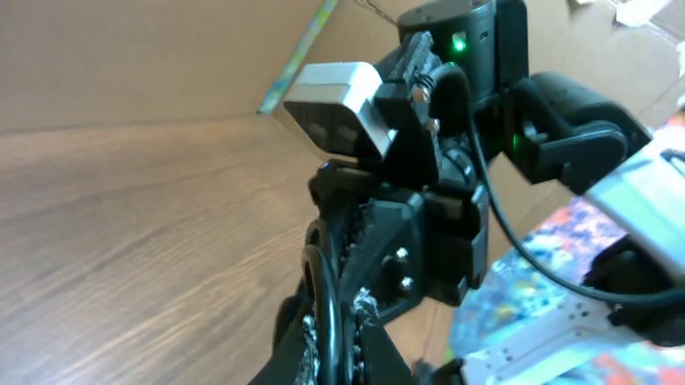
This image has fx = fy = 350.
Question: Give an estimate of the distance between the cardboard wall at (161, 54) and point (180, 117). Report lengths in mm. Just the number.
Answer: 190

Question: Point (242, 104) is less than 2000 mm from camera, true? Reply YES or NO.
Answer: YES

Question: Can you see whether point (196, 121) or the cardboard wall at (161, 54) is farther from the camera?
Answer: point (196, 121)

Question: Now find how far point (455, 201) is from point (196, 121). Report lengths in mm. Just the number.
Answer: 830

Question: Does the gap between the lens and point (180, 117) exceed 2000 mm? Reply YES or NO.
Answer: NO

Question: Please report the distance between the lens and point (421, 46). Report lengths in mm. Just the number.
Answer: 163

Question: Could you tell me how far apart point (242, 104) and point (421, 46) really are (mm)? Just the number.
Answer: 925

